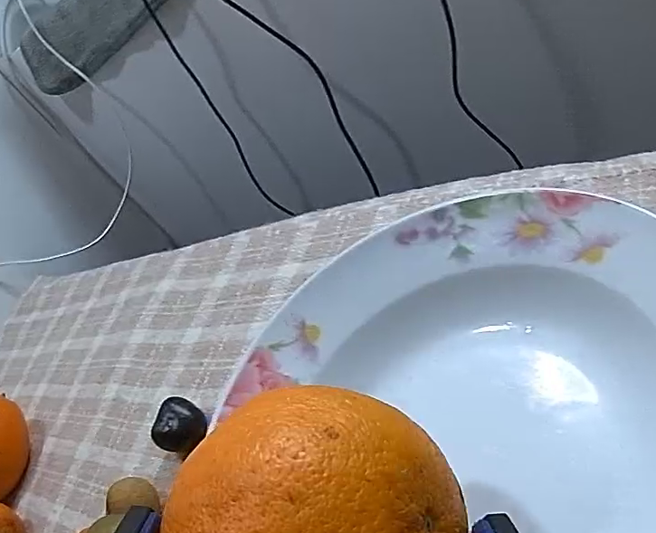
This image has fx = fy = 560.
Q: How far does the camera sit from point [389, 329] (centimetres)?
A: approximately 20.4 centimeters
Q: how far is point [423, 37] from point [158, 43] in real life
In centimetres, please.
A: approximately 23.3 centimeters
Q: Where along the depth axis is point [158, 43], counting from the camera (centimetres)?
A: approximately 46.6 centimeters
